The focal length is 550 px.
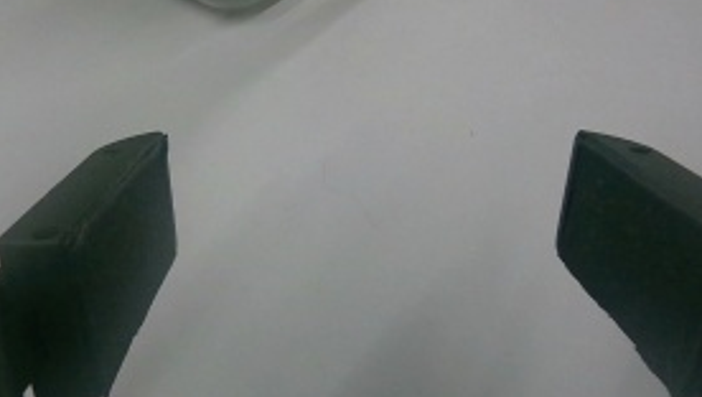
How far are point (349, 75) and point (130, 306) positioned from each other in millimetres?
146

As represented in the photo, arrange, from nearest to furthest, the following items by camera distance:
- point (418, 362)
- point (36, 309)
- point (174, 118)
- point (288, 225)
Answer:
point (36, 309) → point (418, 362) → point (288, 225) → point (174, 118)

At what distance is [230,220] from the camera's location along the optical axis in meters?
0.174

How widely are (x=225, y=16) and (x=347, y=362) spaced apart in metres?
0.168

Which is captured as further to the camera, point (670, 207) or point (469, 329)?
point (469, 329)

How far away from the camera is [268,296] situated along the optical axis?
0.156 meters

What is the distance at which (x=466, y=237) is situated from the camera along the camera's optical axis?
0.162 m

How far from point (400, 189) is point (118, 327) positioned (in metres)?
0.110

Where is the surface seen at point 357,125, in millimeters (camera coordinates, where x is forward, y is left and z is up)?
(194, -2, 25)

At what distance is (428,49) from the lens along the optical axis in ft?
0.708

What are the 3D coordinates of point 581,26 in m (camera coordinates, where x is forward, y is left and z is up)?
(0.216, -0.089, 0.067)

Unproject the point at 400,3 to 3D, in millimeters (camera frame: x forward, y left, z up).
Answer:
(237, -21, 84)

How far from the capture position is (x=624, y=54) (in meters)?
0.204

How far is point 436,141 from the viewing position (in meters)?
0.186

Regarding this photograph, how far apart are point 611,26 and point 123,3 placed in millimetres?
216

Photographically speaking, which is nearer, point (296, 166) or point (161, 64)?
point (296, 166)

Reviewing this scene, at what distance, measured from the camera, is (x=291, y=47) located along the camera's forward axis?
22.5cm

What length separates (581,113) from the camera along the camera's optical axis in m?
0.188

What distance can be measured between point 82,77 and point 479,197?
0.556 ft

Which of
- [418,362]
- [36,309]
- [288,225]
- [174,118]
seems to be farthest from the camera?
[174,118]

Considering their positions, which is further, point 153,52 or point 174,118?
point 153,52

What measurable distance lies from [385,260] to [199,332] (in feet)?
0.182

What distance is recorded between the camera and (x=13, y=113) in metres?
0.216
